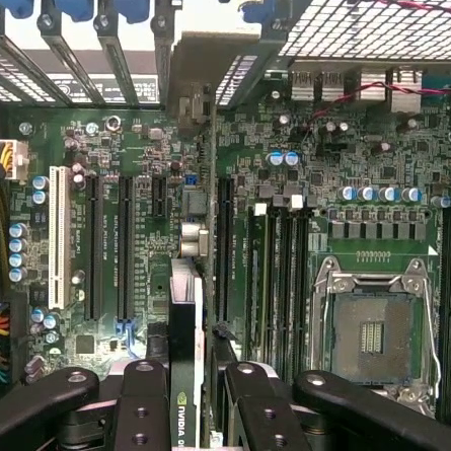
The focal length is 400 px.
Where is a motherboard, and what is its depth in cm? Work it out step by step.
Position in the image: (328, 205)
Edge pixels: (12, 254), (442, 257)
Size in the image = sqrt((442 - 12)^2 + (257 - 254)^2) = 430 px
Actual size ≈ 27.0 cm
Depth = focal length * actual size / size in the image = 400 * 27.0 / 430 = 25.1 cm
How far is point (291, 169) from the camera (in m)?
0.249
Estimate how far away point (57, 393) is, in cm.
9.1
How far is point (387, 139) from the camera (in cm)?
24.9
